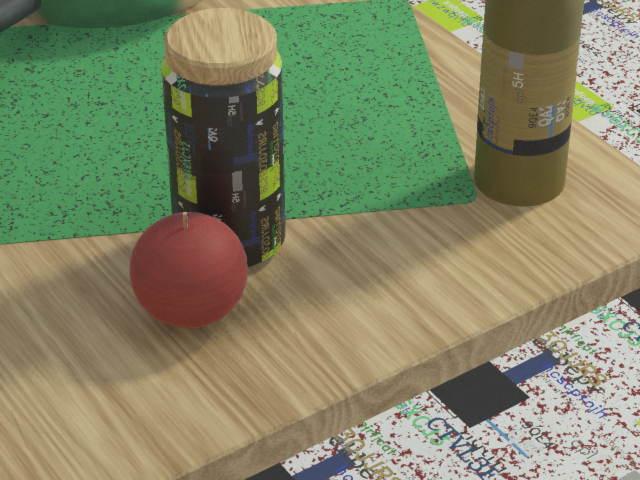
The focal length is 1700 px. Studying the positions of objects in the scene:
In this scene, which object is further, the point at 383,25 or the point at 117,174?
the point at 383,25

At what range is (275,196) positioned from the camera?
1027mm

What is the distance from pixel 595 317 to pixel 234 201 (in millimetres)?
1309

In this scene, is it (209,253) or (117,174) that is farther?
(117,174)

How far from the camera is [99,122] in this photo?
1.176m

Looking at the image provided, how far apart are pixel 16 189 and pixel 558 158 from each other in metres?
0.353

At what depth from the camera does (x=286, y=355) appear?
38.90 inches

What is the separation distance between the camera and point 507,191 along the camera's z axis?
109.5 centimetres

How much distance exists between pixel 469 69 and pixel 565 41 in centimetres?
20.4

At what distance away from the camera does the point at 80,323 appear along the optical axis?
39.81 inches

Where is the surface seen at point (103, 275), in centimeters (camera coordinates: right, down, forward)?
(-13.3, 2.2, 104.6)

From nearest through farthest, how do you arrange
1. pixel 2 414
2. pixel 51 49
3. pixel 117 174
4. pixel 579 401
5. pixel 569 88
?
pixel 2 414, pixel 569 88, pixel 117 174, pixel 51 49, pixel 579 401

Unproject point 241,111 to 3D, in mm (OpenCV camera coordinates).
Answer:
(-45, -73, 971)

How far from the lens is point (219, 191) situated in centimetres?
100.4

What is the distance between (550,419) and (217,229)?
3.885 ft

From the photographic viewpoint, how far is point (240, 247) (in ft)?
3.254

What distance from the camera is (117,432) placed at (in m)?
0.939

